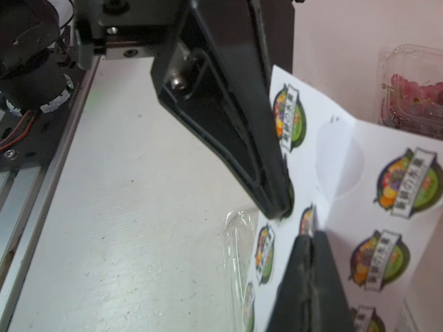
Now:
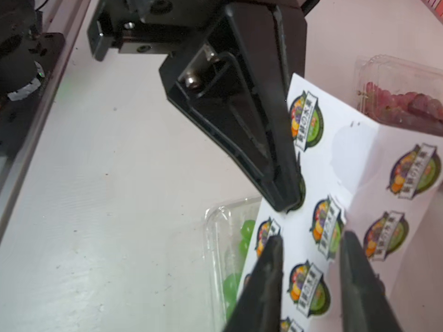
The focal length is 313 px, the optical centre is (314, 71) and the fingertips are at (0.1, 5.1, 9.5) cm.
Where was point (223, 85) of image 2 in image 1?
[210, 84]
